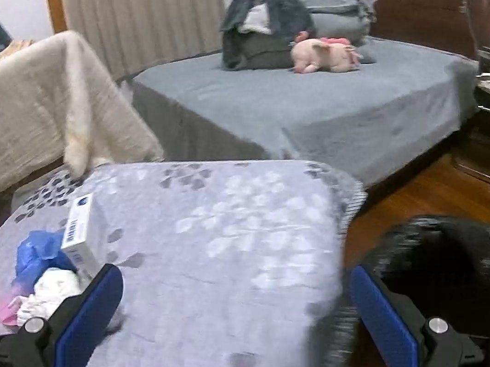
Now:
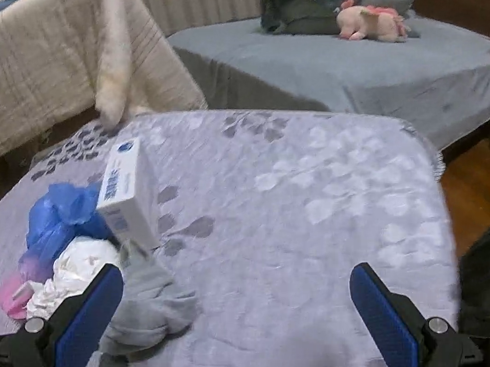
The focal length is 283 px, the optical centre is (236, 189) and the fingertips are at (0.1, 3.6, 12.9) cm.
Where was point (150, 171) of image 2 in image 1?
[103, 218]
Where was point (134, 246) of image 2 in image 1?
[85, 273]
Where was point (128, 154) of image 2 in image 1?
[84, 208]
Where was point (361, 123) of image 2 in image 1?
[272, 169]
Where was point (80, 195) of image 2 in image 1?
[51, 239]
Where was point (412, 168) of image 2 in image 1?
[302, 208]
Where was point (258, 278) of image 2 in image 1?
[166, 295]
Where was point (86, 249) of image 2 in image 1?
[55, 276]
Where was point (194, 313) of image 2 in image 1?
[123, 318]
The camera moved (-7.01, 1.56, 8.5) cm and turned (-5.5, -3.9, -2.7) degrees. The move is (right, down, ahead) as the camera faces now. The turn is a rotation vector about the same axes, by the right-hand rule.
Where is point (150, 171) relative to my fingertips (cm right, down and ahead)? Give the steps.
Match in image 1: (103, 218)
Lens distortion: too large to triangulate
Depth ≈ 28.0 cm
Right of the camera ≈ -8.8 cm
Down from the camera ≈ -1.9 cm
From the fingertips = (right, down, depth) − fingertips = (-8.8, -1.9, 28.0) − (0.1, 3.6, 12.9) = (-8.9, -5.5, 15.1) cm
Between the fingers? no
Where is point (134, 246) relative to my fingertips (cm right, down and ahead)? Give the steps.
Match in image 1: (85, 273)
Lens distortion: too large to triangulate
Depth ≈ 17.6 cm
Right of the camera ≈ -6.8 cm
Down from the camera ≈ 3.7 cm
From the fingertips = (right, down, depth) − fingertips = (-6.8, 3.7, 17.6) − (0.1, 3.6, 12.9) = (-6.9, 0.1, 4.7) cm
Between the fingers? no
